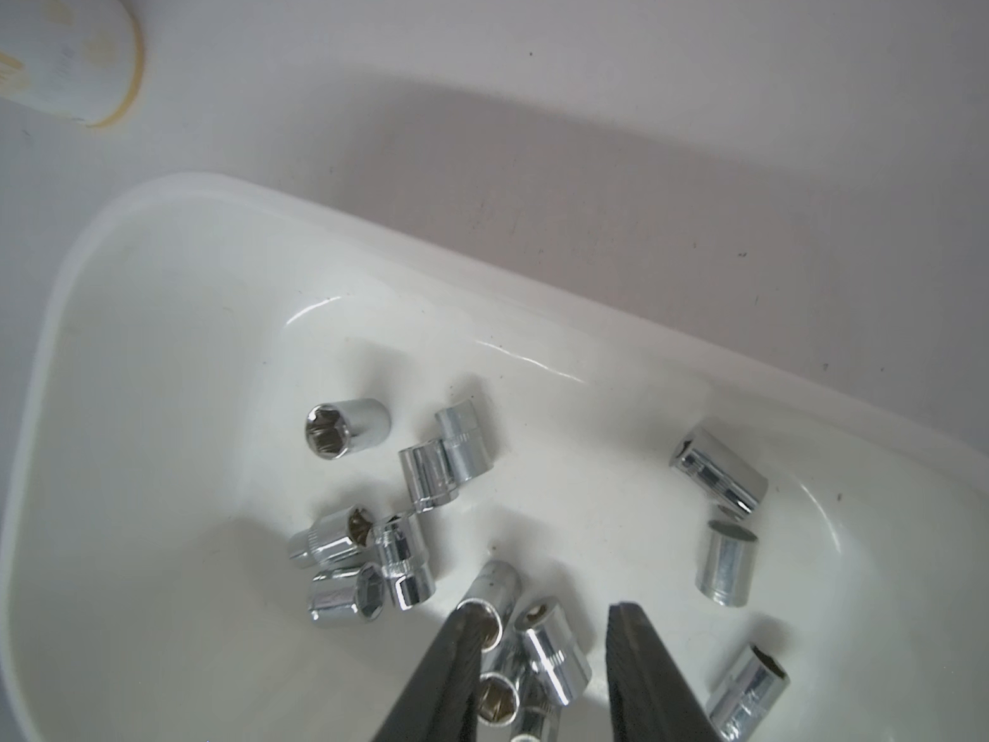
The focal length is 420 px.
To grab the storage box seen at [75, 311], do I steer left or right? Tell me briefly.
Left, as far as I can tell.
Please report the distance between the fingertips and the socket seen at [555, 653]. Tell me briefly.
About 60 millimeters straight-line.
In the gripper's own coordinates, how far up or down is the storage box seen at [75, 311] from its approach axis? Tell me briefly.
Around 51 millimeters up, I think.
Would a 30 millimeters advance of the TCP along its approach vector fall short of the storage box seen at [75, 311]?
Yep
